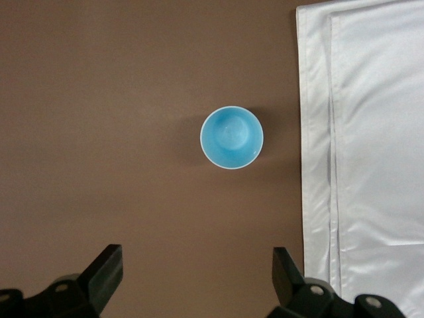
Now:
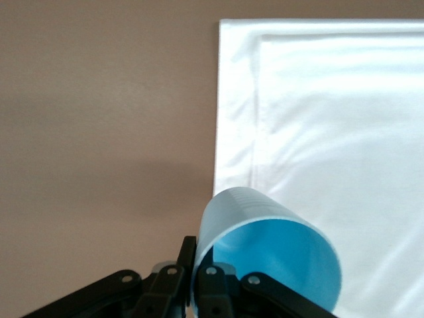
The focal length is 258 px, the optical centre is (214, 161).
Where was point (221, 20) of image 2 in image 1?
[298, 7]
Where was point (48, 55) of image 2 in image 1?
[167, 52]
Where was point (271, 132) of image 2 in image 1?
[342, 86]
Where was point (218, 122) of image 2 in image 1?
[301, 84]
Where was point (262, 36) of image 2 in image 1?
[331, 13]
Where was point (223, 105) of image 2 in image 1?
[303, 70]
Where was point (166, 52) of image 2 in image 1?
[257, 36]
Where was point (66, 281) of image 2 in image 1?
[185, 230]
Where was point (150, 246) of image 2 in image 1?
[252, 191]
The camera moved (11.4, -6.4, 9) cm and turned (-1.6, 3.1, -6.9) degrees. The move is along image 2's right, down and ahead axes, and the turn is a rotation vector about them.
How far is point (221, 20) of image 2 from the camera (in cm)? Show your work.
In image 1: (298, 7)
Lens distortion: small
Without the rotation = (298, 7) rotated by (1.6, -3.1, 6.9) degrees = (302, 10)
Parallax in x = 302 - 221 = 81 px
Pixels from centre = 302 - 214 = 88 px
Depth = (focal length × move right - pixels from centre × move ahead) / parallax = (258 × 11.4 - 88 × 9) / 81 = (2941.2 - 792) / 81 = 2149.2 / 81 = 26.5 cm
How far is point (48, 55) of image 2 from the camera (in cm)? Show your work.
In image 1: (167, 52)
Lens distortion: small
Without the rotation = (167, 52) rotated by (1.6, -3.1, 6.9) degrees = (166, 36)
Parallax in x = 166 - 48 = 118 px
Pixels from centre = 166 - 214 = -48 px
Depth = (focal length × move right - pixels from centre × move ahead) / parallax = (258 × 11.4 - (-48) × 9) / 118 = (2941.2 - (-432)) / 118 = 3373.2 / 118 = 28.6 cm
